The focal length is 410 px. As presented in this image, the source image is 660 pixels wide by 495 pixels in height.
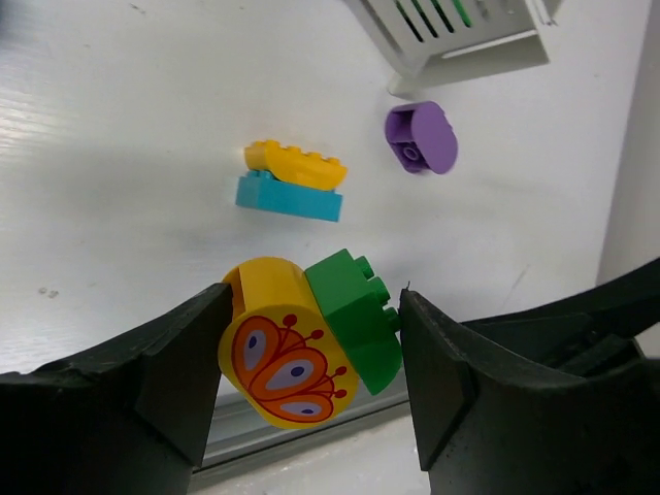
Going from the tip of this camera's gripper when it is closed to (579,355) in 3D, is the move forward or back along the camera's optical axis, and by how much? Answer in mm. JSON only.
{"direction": "forward", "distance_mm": 43}

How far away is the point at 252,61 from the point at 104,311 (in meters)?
0.178

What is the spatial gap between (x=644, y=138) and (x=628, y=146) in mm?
25

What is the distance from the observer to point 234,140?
26.0cm

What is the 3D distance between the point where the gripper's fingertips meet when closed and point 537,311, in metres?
0.110

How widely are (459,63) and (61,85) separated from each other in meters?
0.237

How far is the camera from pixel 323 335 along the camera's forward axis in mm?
135

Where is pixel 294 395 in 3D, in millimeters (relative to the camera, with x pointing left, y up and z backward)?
(13, -51, -144)

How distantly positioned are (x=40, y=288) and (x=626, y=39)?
28.55 inches

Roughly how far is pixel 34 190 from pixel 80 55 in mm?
73

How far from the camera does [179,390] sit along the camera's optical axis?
100mm

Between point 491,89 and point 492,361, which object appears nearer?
point 492,361

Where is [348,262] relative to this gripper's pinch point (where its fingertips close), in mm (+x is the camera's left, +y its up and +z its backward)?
(-13, 13, 0)

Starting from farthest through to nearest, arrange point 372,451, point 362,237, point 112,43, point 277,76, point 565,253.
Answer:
point 565,253
point 372,451
point 362,237
point 277,76
point 112,43

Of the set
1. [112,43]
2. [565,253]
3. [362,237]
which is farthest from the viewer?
[565,253]

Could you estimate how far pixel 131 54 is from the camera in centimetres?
21.8

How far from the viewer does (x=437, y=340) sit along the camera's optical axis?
9.5 cm

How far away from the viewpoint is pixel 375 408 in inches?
15.80

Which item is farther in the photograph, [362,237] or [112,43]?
[362,237]

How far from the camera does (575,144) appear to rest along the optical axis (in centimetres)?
52.0

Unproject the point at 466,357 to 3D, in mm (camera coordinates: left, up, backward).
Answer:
(-28, -22, -83)

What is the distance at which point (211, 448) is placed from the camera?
30.2 cm

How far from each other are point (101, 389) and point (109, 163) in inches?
7.50

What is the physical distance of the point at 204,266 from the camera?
0.863 feet

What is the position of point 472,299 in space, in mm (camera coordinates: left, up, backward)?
(-158, -53, -447)

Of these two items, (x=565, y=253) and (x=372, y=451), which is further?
(x=565, y=253)

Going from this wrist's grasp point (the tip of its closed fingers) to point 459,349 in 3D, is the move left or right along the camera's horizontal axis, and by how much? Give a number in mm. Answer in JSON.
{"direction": "right", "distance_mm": 34}
